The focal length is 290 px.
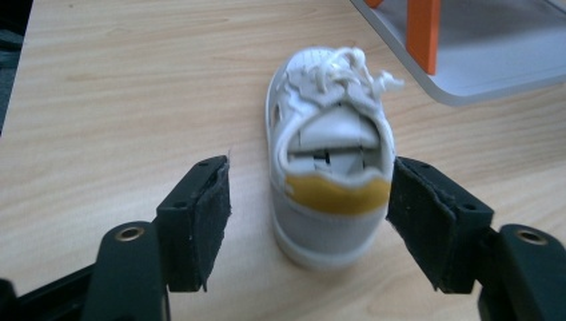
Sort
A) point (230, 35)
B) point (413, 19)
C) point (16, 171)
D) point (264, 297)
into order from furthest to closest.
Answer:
point (230, 35) → point (413, 19) → point (16, 171) → point (264, 297)

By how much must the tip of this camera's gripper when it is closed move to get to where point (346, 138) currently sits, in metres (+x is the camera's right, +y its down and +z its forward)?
(0.022, -0.017, 0.032)

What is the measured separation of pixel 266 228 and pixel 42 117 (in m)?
0.183

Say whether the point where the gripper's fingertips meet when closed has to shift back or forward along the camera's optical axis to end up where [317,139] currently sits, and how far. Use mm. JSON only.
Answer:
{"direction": "forward", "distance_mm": 32}

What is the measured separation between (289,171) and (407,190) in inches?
2.11

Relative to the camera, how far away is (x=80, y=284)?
61 millimetres

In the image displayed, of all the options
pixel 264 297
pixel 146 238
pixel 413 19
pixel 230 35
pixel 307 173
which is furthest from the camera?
pixel 230 35

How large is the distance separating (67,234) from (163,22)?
0.213 meters

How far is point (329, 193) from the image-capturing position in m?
0.126

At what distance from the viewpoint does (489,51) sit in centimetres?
28.3

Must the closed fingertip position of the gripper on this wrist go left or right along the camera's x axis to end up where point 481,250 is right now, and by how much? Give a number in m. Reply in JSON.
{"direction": "right", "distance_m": 0.037}

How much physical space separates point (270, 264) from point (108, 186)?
0.113 metres

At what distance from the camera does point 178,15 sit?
0.289 metres

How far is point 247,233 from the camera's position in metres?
0.174

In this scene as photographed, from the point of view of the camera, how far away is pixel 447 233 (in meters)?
0.071

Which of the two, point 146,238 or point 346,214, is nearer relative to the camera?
point 146,238

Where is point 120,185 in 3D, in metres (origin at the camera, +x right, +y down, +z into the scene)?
(-0.103, 0.016, 0.184)

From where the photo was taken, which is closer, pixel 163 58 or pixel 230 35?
pixel 163 58

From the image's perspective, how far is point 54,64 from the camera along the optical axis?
238 mm

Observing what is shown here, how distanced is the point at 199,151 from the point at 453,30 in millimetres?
287

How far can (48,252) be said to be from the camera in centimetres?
15.9

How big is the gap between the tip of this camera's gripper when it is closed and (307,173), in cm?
1.5

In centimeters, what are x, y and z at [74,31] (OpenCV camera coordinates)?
(-19.1, -11.8, 26.3)

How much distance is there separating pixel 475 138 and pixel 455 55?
96 mm

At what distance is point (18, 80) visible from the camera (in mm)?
225

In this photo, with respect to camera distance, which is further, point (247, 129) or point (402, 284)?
point (247, 129)

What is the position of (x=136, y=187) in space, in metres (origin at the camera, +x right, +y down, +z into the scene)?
(-0.093, 0.018, 0.184)
